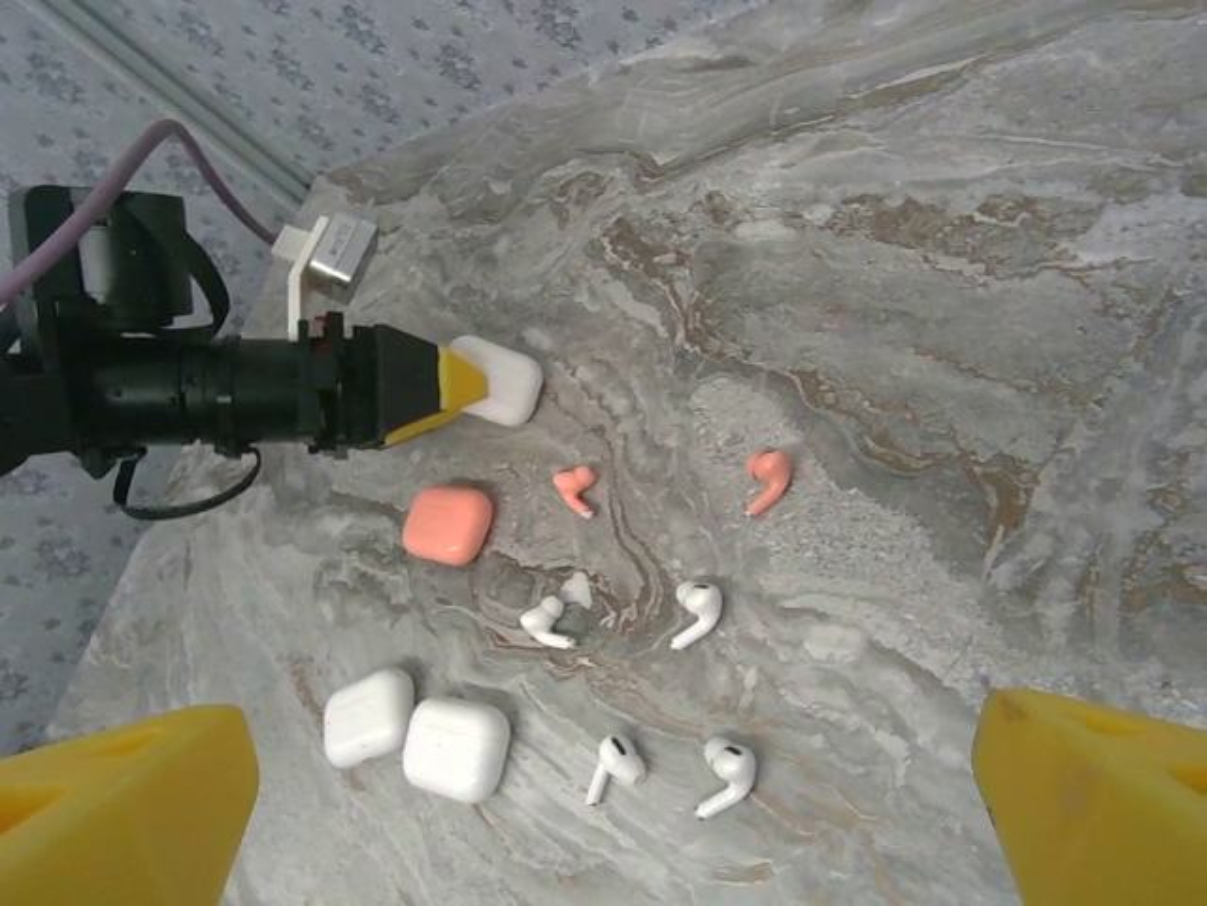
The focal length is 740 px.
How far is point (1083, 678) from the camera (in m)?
0.241
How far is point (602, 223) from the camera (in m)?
0.491
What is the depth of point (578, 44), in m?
0.594
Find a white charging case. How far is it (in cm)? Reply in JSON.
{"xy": [459, 737], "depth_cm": 35.0}
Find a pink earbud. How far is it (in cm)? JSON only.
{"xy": [768, 467], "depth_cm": 32.8}
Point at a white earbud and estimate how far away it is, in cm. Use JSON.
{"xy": [730, 759], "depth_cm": 28.1}
